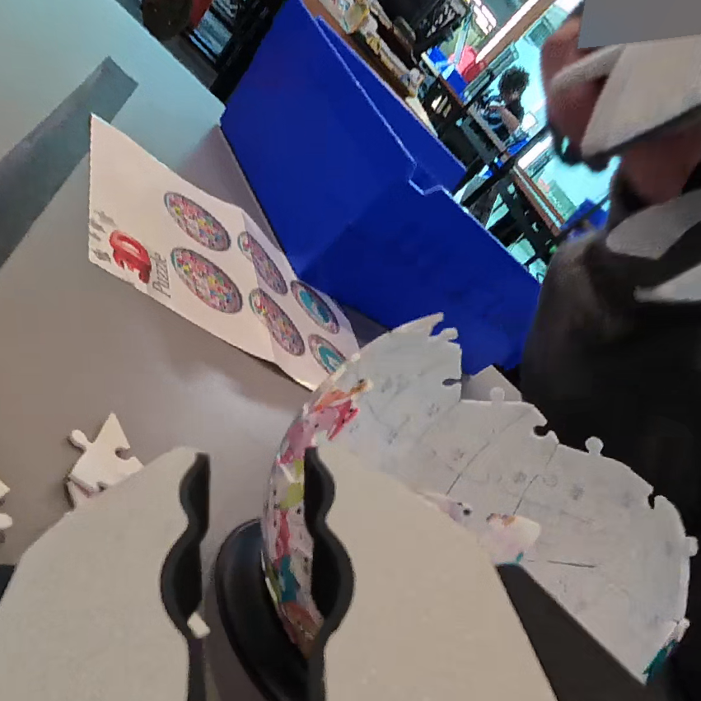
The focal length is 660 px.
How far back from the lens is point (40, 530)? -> 16.9 cm.
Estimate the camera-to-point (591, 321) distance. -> 34.3 cm.
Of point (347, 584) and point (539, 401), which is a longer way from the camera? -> Point (539, 401).
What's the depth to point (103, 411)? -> 22.5 cm.
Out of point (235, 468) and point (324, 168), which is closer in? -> Point (235, 468).
